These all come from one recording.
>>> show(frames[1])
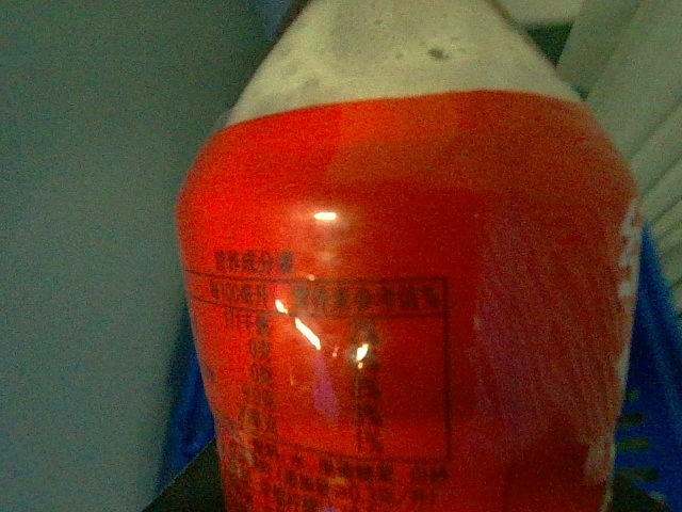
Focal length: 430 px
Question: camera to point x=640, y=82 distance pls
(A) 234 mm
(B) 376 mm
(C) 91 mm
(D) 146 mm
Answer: B

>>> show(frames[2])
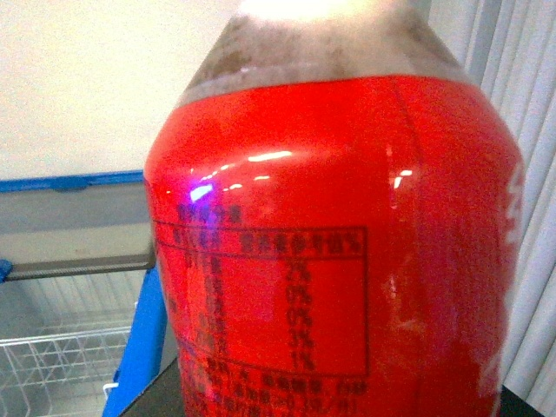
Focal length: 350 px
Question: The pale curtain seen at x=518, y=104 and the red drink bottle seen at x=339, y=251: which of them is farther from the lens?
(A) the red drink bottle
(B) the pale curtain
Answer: B

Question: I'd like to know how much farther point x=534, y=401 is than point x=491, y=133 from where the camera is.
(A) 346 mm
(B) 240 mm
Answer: A

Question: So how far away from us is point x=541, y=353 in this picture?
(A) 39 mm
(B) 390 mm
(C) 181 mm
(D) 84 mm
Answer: B

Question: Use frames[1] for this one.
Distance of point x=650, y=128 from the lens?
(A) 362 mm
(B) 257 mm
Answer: A

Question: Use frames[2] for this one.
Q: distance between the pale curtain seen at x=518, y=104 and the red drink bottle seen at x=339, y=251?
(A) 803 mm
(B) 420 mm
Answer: B

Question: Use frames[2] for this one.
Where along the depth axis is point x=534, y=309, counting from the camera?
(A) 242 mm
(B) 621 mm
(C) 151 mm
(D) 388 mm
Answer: D

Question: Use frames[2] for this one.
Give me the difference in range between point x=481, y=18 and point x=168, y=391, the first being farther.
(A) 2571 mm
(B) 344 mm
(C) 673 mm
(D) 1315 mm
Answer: B

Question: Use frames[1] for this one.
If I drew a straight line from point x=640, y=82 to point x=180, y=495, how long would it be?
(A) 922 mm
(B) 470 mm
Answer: B

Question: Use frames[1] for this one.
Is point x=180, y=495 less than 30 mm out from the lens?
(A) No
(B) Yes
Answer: A

